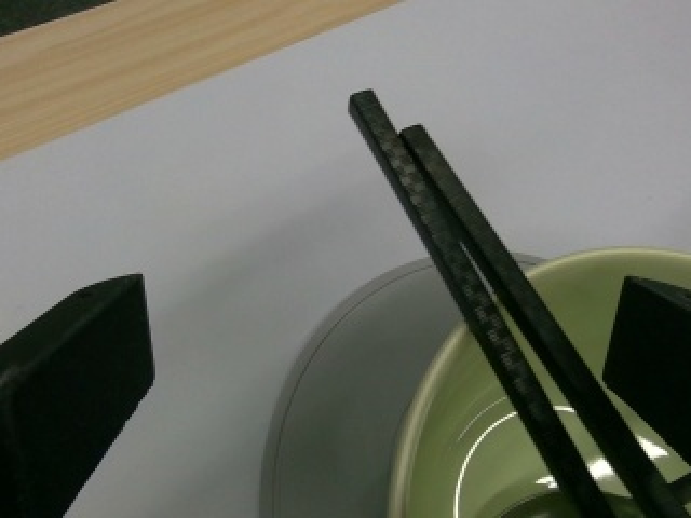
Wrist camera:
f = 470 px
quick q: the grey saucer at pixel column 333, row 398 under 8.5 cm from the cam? No.
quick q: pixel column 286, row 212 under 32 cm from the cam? Yes.
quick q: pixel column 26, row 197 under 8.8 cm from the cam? No.
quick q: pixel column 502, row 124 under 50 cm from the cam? Yes.
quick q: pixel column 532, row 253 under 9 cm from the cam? No.
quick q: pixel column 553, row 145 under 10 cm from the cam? No.
